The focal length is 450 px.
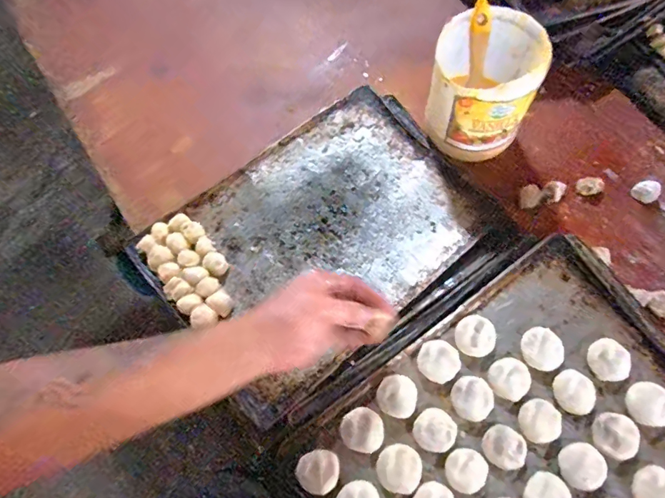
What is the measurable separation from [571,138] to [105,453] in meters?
0.762

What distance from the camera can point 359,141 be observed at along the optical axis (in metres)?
0.716

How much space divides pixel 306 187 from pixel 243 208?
100mm

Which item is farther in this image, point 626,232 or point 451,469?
point 626,232

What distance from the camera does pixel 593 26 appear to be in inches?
27.29

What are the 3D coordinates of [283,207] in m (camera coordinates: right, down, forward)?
(-0.073, -0.062, 0.683)

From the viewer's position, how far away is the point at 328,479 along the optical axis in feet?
1.568

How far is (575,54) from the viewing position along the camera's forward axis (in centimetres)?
70.5

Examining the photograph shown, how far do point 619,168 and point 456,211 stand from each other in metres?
0.298

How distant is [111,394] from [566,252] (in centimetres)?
52.4

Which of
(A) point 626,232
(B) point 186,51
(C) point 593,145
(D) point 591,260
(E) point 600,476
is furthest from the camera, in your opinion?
(B) point 186,51

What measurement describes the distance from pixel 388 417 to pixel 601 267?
341 mm

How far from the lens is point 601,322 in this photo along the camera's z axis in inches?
20.64

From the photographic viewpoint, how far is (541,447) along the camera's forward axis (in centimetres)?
48.0

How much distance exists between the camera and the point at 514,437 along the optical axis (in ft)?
1.569

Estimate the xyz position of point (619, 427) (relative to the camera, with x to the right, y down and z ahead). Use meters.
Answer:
(0.324, 0.202, 0.477)

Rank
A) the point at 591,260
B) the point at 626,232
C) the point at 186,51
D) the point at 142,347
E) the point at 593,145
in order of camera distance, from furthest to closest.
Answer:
the point at 186,51
the point at 593,145
the point at 626,232
the point at 591,260
the point at 142,347

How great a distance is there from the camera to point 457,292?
2.014 feet

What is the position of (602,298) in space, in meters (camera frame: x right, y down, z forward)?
(0.340, 0.062, 0.534)

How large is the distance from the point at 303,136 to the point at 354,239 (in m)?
0.192

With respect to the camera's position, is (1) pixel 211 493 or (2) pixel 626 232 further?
(2) pixel 626 232

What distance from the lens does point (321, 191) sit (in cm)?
68.7

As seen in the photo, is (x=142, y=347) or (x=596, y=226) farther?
(x=596, y=226)
